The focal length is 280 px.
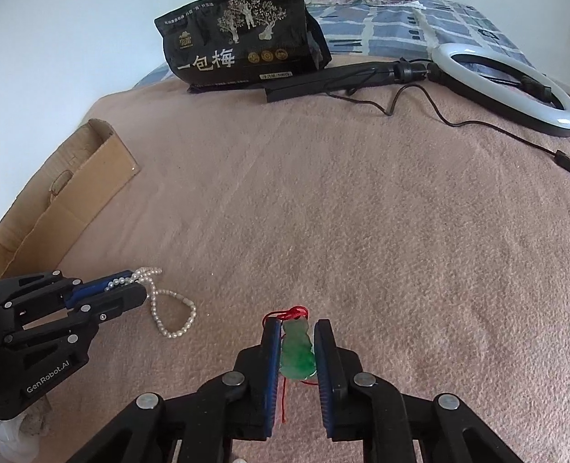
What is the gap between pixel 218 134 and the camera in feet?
1.005

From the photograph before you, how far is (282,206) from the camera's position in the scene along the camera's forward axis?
0.221m

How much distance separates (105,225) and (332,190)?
0.246m

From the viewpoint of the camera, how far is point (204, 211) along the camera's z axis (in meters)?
0.238

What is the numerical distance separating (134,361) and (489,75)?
0.585 metres

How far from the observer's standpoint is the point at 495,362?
119 mm

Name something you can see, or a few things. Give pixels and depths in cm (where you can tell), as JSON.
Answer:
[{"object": "necklace", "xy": [173, 323]}, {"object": "green jade pendant", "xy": [298, 352], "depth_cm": 11.7}, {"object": "red cord", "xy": [289, 312]}]

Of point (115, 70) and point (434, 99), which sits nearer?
point (434, 99)

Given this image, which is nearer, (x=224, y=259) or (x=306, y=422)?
(x=306, y=422)

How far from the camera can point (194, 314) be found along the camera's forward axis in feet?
0.601

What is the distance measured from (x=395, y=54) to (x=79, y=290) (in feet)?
1.736

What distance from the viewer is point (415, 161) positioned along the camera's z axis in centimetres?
22.1

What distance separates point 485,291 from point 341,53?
1.465ft

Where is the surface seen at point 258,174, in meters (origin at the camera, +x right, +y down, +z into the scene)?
(-0.024, -0.052, 0.250)

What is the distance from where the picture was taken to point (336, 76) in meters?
0.295

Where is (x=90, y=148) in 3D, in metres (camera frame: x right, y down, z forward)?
(-0.321, -0.144, 0.365)

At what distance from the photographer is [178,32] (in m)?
0.314

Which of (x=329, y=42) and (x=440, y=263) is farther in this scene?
(x=329, y=42)
